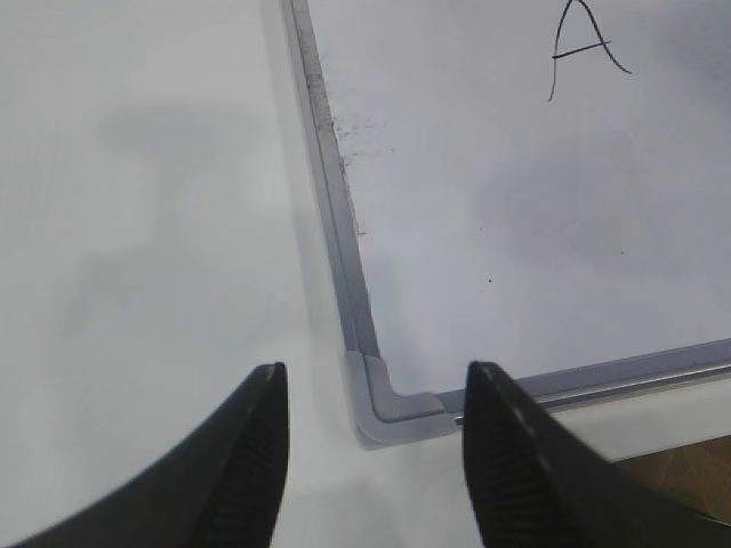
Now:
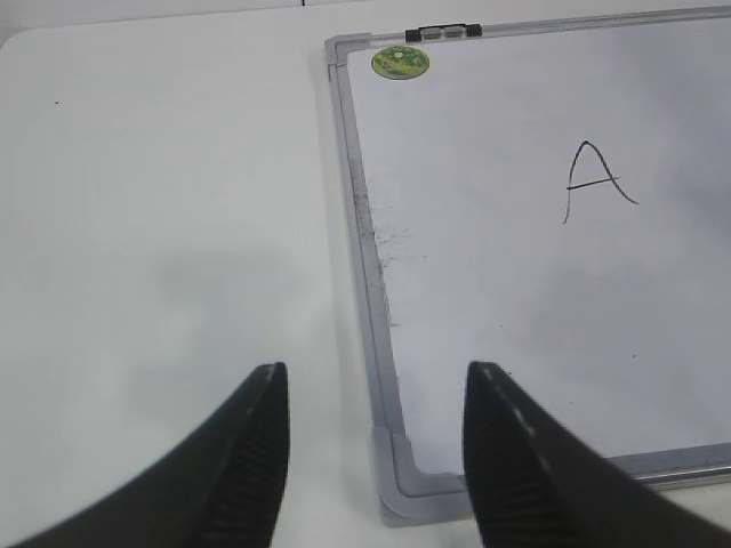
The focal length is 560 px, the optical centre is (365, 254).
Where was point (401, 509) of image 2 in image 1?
[379, 436]
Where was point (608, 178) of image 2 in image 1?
[598, 43]
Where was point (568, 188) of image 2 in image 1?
[553, 58]
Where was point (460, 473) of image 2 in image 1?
[439, 391]
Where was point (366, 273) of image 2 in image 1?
[326, 173]
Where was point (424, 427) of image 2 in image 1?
[399, 345]
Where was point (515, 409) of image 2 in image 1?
on the gripper
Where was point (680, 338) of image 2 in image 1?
[670, 230]
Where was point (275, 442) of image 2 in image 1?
on the gripper
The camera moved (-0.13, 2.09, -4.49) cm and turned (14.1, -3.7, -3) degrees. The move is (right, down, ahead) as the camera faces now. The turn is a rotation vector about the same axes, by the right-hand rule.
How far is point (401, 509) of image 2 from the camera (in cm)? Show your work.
Match in image 1: (379, 436)
Lens distortion: small
Corrected for the turn = (379, 436) rotated by (-14.1, 3.7, 3) degrees = (405, 608)
Parallax in y = 608 - 509 = 99 px
Pixels from centre = 608 - 254 = 354 px
Depth = (focal length × move down - pixels from centre × move ahead) / parallax = (560 × 2.09 - 354 × (-4.49)) / 99 = (1170.4 - (-1589.46)) / 99 = 2759.86 / 99 = 27.9 cm
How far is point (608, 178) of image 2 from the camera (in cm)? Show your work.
Match in image 1: (598, 43)
Lens distortion: small
Corrected for the turn = (598, 43) rotated by (-14.1, 3.7, 3) degrees = (634, 199)
Parallax in x = 634 - 608 = 26 px
Pixels from centre = 634 - 365 = 269 px
Depth = (focal length × move right - pixels from centre × move ahead) / parallax = (560 × (-0.13) - 269 × (-4.49)) / 26 = (-72.8 - (-1207.81)) / 26 = 1135.01 / 26 = 43.7 cm
